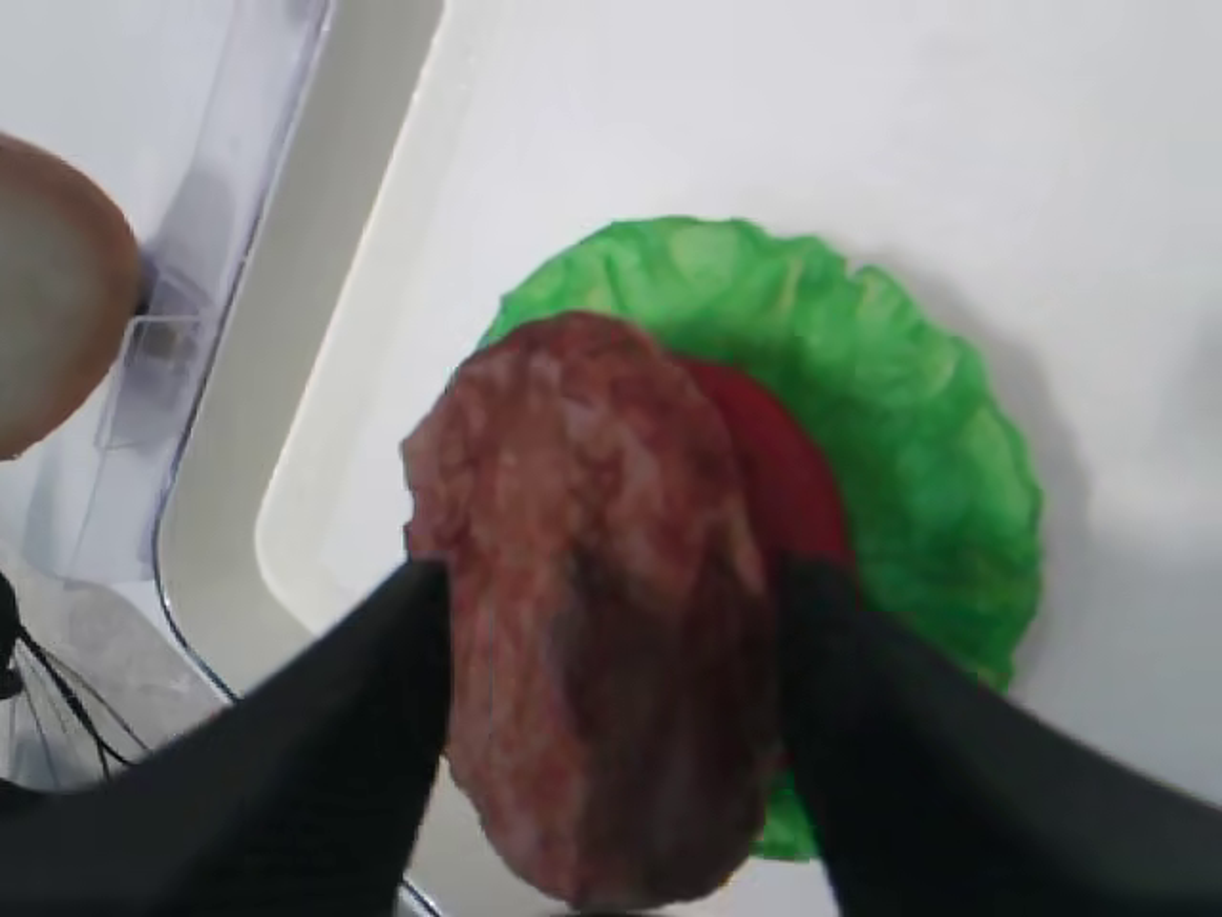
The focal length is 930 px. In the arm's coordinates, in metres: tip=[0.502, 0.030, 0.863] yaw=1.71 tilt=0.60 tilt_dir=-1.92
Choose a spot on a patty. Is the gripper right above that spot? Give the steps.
Patty: pixel (590, 669)
Spot straight below the gripper: (613, 620)
Offset right in the picture ≈ 0.005 m, after correcting for the viewing angle (in raw pixels, the point is left of the landing spot)
Offset up in the picture ≈ -0.002 m
Picture right, in the arm's axes = (cos(yaw), sin(yaw)) = (cos(1.71), sin(1.71)) = (-0.139, 0.990)
Picture up, in the arm's axes = (-sin(yaw), cos(yaw)) = (-0.990, -0.139)
Move = offset right × picture right + offset up × picture up = 0.005 × (-0.139, 0.990) + (-0.002) × (-0.990, -0.139) = (0.001, 0.005) m
New position = tip + move = (0.502, 0.030) + (0.001, 0.005) = (0.503, 0.035) m
Length of the move = √(0.001² + 0.005²) = 0.005 m
Lined up (within 0.02 m)? 0.005 < 0.02, so yes
